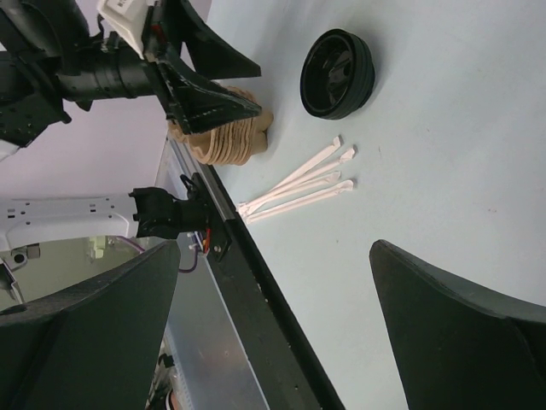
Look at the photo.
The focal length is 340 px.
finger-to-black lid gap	27.6 cm
